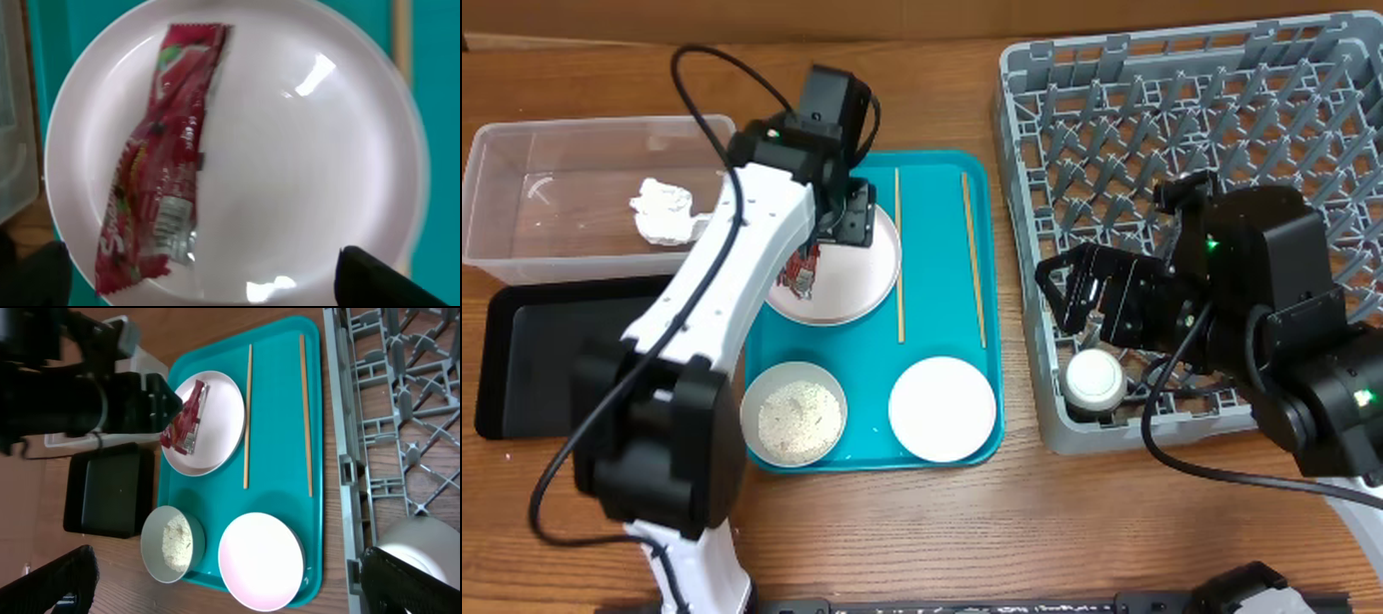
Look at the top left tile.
The white plate at (296, 153) lies to the gripper's right.
The gap from the gripper tips to the crumpled red-and-white wrapper at (158, 163) is around 9.1 cm.
For the fingertips to be even with the white plate at (296, 153), the arm must advance 9.7 cm.
